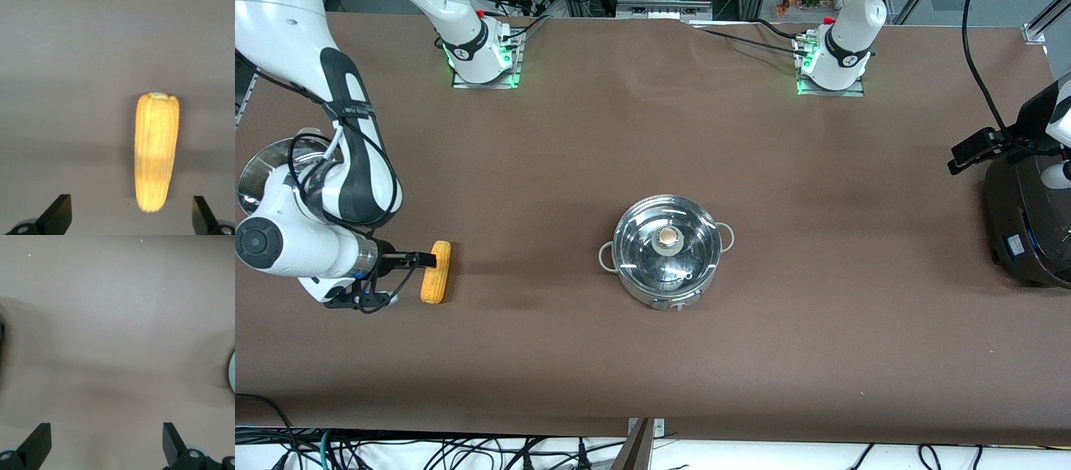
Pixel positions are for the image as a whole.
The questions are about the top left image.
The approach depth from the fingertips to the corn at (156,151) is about 7.3 centimetres.
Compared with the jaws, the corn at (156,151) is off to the right.
